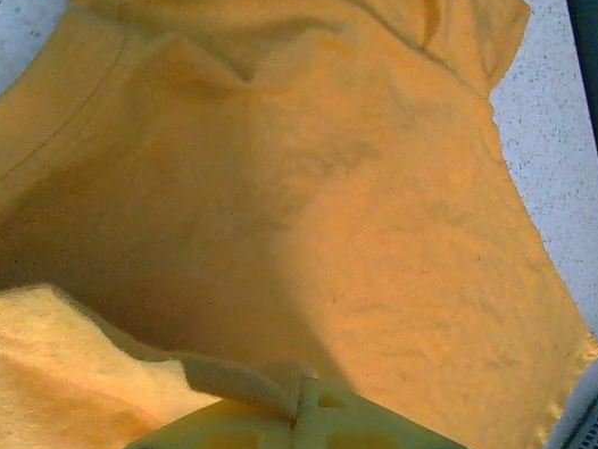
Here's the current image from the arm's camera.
### How far from the camera would you say the surface at (533, 117) is? Tell me briefly.
Roughly 399mm.

### Tell me if the surface at (559, 262) is nearer to the camera than 900mm.
yes

### How much distance separates the camera from the surface at (407, 117)? Tell me briefly.
It's about 307mm away.

### Length of the straight line joining the surface at (304, 425) and the surface at (445, 430)? Tell me briefly.
They're about 392mm apart.

